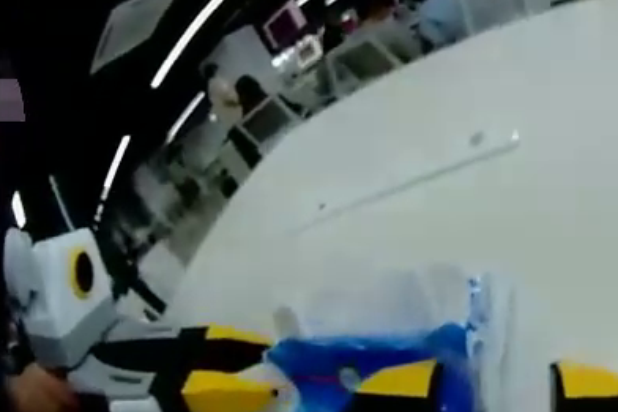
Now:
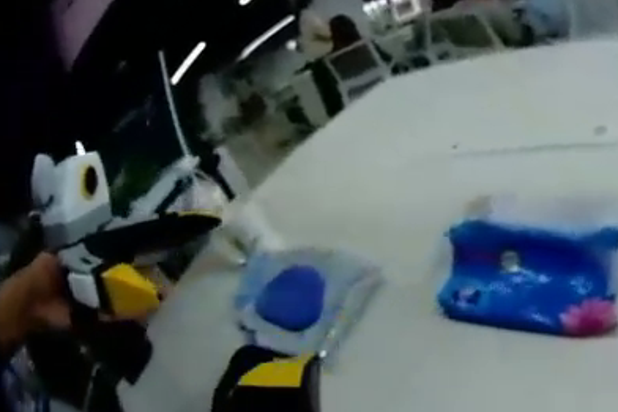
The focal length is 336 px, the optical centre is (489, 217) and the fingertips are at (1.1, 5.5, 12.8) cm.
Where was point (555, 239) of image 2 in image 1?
[388, 348]
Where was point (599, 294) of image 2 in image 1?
out of view
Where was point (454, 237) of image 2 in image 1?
[279, 362]
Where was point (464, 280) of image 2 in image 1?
[311, 408]
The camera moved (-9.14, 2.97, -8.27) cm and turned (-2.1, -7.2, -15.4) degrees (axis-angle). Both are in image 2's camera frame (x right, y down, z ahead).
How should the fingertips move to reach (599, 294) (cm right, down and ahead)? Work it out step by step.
Match in image 1: out of view, so can't triangulate
Estimated depth ~ 21.2 cm
Right of the camera ~ 7.4 cm
Down from the camera ~ 5.1 cm
From the fingertips = (right, down, depth) - fingertips = (7.4, 5.1, 21.2) - (1.1, 5.5, 12.8) = (6.3, -0.4, 8.4) cm
Between the fingers? no
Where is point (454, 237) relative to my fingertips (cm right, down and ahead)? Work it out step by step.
Match in image 1: (279, 362)
Lens distortion: too large to triangulate
Estimated depth ~ 25.3 cm
Right of the camera = (x - centre x) * depth / focal length = (454 - 489) * 25.3 / 336 = -2.6 cm
Down from the camera = (y - centre y) * depth / focal length = (237 - 217) * 25.3 / 336 = 1.5 cm
From the fingertips = (right, down, depth) - fingertips = (-2.6, 1.5, 25.3) - (1.1, 5.5, 12.8) = (-3.7, -4.0, 12.5) cm
Between the fingers? no
